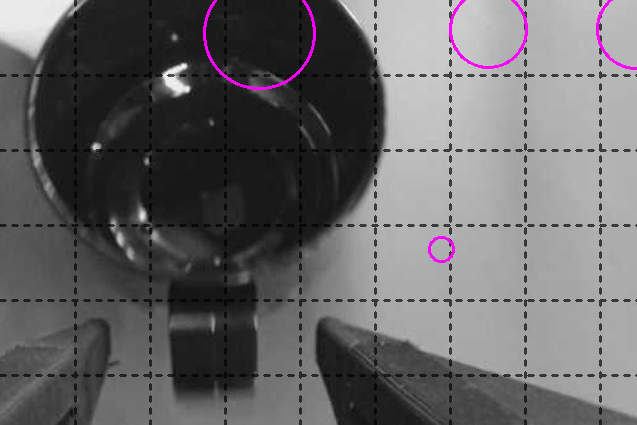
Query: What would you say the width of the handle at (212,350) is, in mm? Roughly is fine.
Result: Best guess: 16mm.
